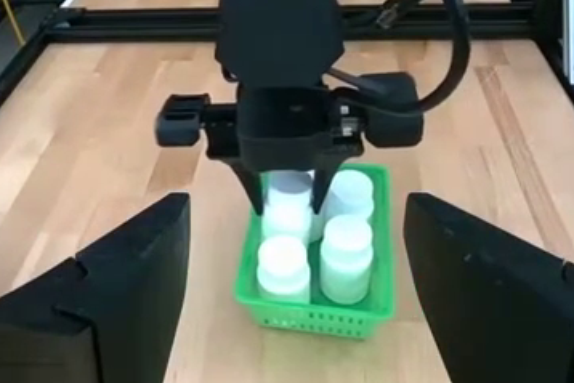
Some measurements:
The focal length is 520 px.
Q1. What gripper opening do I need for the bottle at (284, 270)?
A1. approx. 1.5 inches

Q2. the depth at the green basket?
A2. approx. 14.9 inches

